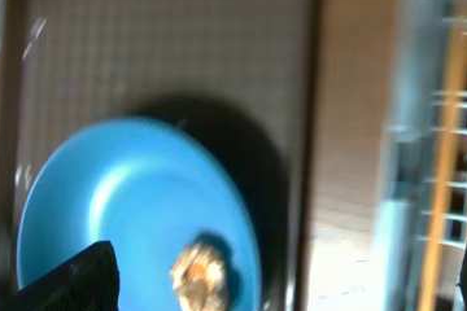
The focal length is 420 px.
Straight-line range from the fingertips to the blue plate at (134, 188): 27.3 centimeters.
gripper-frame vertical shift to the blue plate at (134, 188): 11.6 centimeters down.
